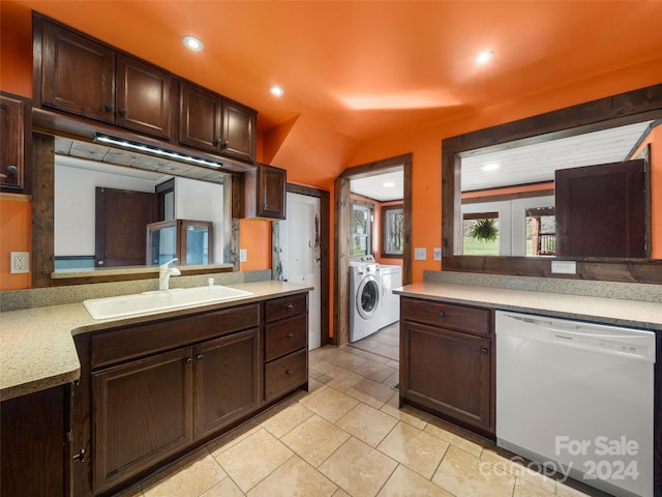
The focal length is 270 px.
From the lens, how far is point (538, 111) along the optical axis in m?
2.00

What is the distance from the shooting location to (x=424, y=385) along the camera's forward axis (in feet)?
6.57

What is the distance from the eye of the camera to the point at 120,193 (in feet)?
10.4

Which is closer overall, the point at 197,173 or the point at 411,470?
the point at 411,470

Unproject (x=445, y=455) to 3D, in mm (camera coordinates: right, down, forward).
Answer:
(701, 1266, 1637)

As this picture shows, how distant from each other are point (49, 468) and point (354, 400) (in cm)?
188

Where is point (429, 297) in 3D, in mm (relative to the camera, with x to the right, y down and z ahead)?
(705, 351, 1904)

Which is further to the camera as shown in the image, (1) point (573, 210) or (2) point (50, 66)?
(1) point (573, 210)

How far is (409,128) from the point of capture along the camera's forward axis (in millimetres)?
2621

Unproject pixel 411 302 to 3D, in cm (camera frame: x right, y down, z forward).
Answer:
(61, 41, 203)

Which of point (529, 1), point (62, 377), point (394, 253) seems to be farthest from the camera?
point (394, 253)

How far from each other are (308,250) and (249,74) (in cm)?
195

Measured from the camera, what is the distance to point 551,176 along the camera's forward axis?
4.26 meters

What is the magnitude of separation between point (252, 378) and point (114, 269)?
4.03ft

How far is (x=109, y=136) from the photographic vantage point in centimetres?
162

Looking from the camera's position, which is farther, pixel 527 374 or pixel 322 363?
pixel 322 363

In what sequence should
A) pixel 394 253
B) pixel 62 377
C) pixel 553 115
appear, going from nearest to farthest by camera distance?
pixel 62 377
pixel 553 115
pixel 394 253

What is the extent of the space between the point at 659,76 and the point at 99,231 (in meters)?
4.93

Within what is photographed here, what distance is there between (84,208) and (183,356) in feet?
8.62

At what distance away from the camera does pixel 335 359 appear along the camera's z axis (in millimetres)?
3004

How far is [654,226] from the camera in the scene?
2162 mm

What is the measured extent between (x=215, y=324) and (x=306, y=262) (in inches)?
66.4

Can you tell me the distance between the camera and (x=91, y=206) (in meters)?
3.04
